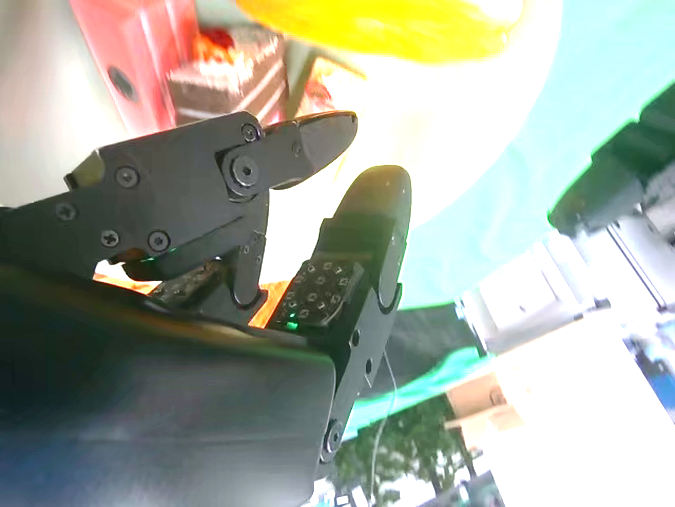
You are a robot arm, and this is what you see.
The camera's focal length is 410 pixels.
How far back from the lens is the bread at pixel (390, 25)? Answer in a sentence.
It's about 6.2 inches away.
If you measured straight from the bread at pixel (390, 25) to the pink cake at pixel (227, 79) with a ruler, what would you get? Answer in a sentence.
They're about 2.7 inches apart.
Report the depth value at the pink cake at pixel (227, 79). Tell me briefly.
Close to 6.6 inches.
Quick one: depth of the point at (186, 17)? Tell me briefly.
6.0 inches from the camera.
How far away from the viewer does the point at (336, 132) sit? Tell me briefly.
Around 4.3 inches.
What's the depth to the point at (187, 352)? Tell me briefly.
2.4 inches or so.
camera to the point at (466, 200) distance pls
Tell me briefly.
17.3 inches from the camera.
